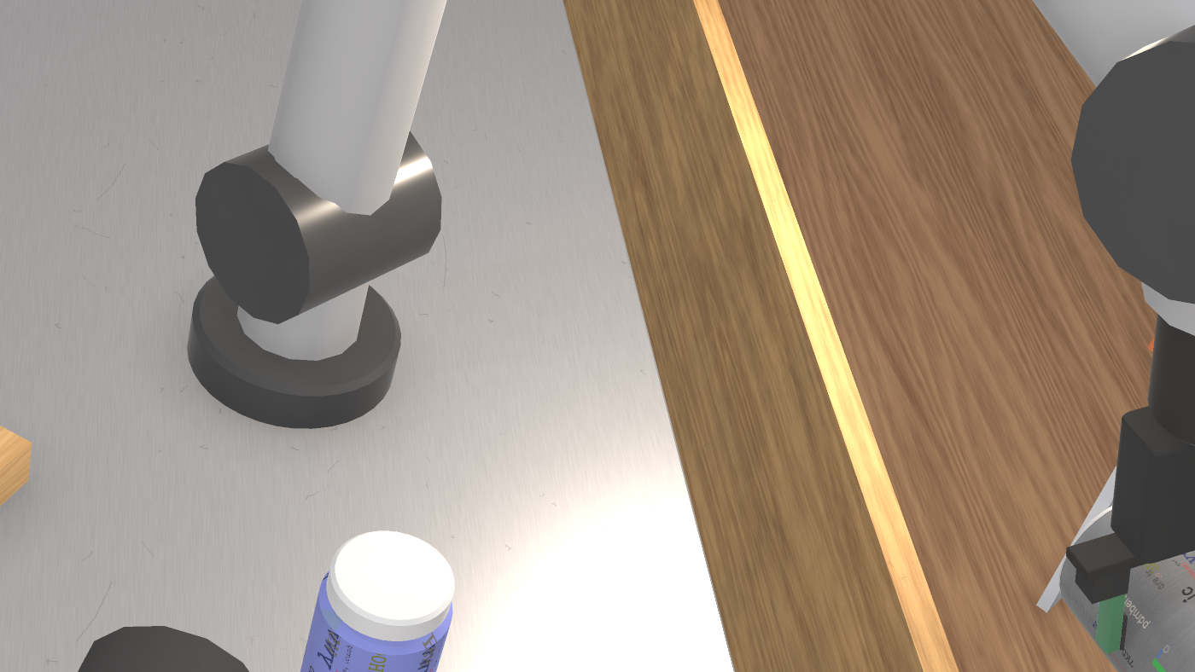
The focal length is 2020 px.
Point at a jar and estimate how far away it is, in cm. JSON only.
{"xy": [381, 607], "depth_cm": 93.6}
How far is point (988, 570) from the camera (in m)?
2.195
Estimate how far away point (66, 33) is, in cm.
146.1
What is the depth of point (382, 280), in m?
1.338
